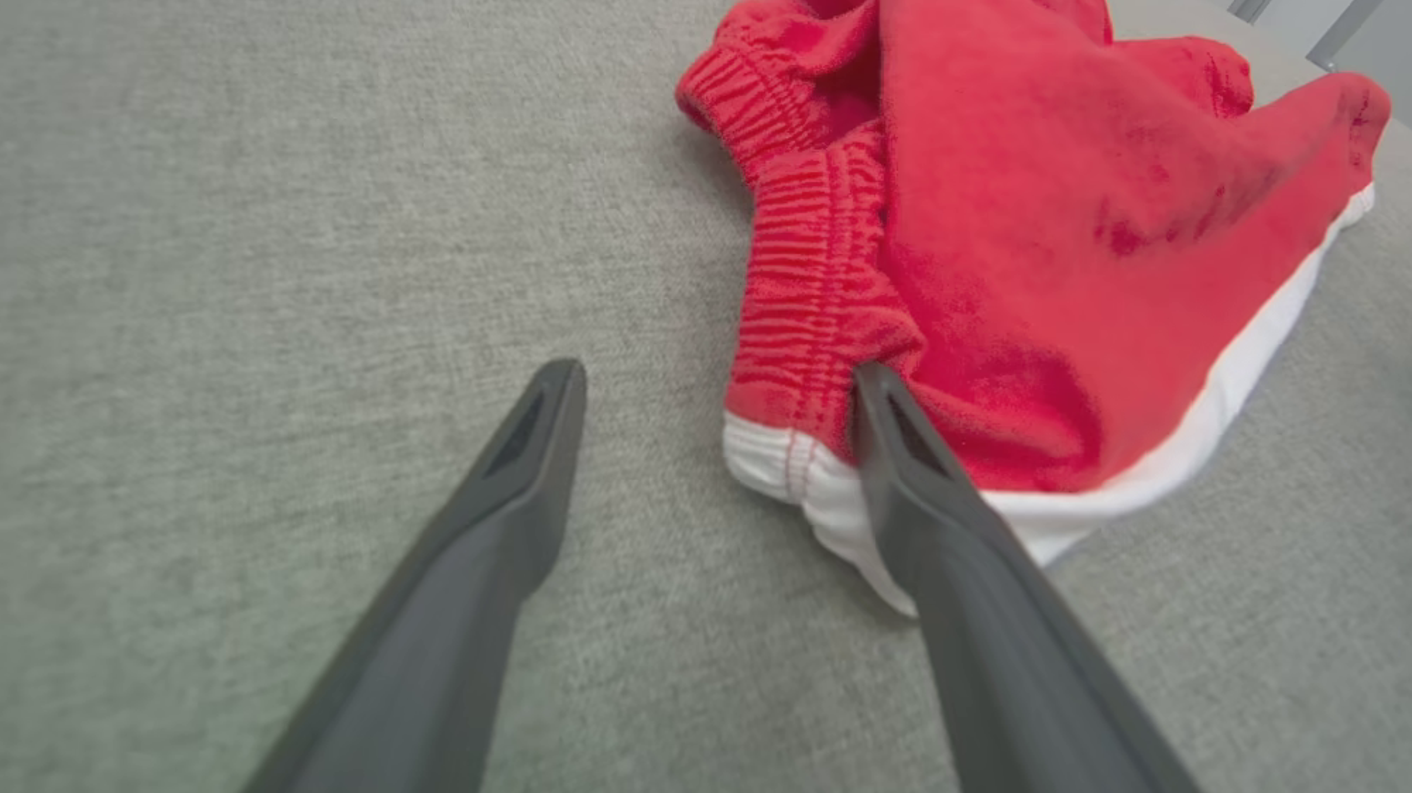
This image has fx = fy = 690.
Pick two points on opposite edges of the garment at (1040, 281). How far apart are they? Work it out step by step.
Real span: about 14.2 cm
Opposite edges: (703, 54), (1236, 413)
Span in the image = sqrt((1236 - 703)^2 + (413 - 54)^2) = 643 px
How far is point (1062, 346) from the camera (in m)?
0.112
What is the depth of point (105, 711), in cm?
7.7
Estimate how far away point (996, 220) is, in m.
0.119
